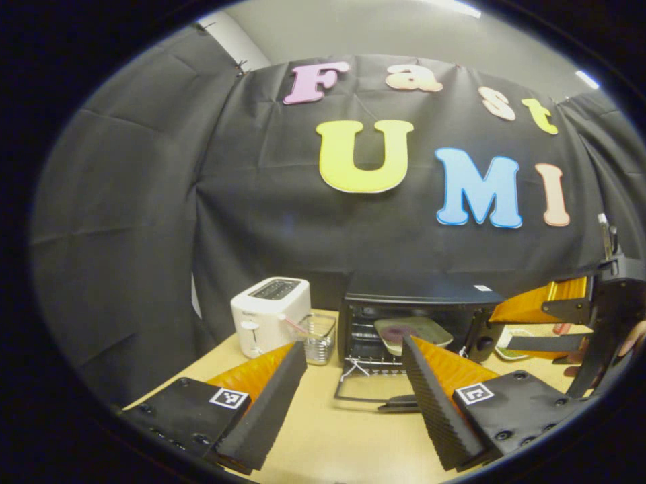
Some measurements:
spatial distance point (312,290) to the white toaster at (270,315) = 37.3 centimeters
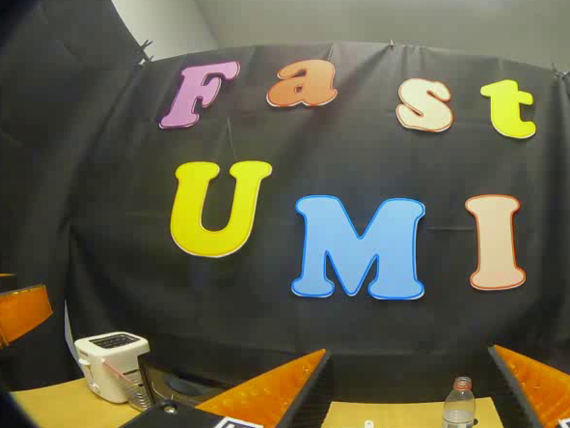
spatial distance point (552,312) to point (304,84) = 114.3 centimeters
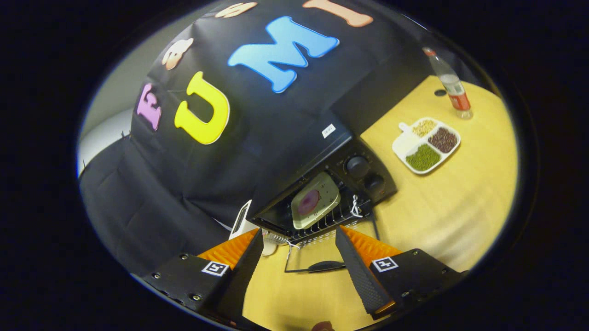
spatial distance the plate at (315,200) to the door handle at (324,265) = 19.3 centimeters
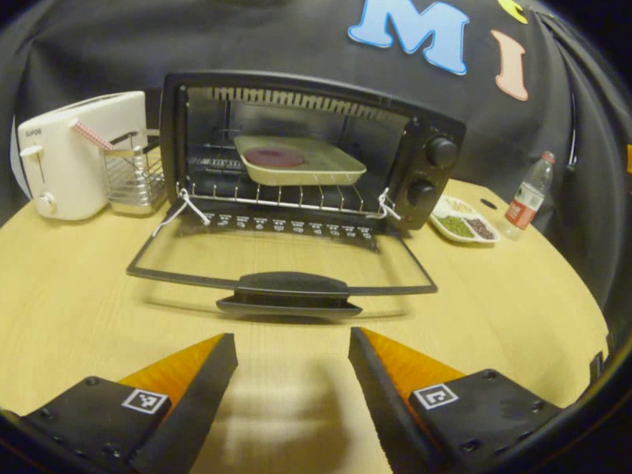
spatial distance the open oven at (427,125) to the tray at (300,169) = 16.7 centimeters
